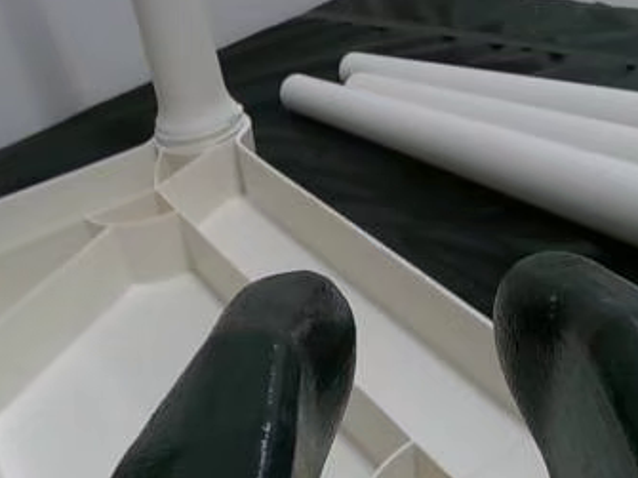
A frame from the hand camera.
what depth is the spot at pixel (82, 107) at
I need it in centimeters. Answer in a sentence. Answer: The depth of the spot at pixel (82, 107) is 55.8 cm.
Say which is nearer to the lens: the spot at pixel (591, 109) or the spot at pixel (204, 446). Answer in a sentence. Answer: For the spot at pixel (591, 109) versus the spot at pixel (204, 446), closer to the camera is the spot at pixel (204, 446).
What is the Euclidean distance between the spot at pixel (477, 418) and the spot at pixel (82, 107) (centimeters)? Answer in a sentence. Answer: The distance of the spot at pixel (477, 418) from the spot at pixel (82, 107) is about 42.4 cm.
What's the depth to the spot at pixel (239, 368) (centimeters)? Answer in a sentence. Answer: The camera sees the spot at pixel (239, 368) at a depth of 7.1 cm.
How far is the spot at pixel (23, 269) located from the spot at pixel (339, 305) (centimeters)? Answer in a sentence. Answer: The distance of the spot at pixel (23, 269) from the spot at pixel (339, 305) is about 27.5 cm.
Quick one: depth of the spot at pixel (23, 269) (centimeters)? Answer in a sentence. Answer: The camera is separated from the spot at pixel (23, 269) by 33.8 cm.
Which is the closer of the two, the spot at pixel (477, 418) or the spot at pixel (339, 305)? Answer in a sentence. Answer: Out of the spot at pixel (477, 418) and the spot at pixel (339, 305), closest to the camera is the spot at pixel (339, 305).
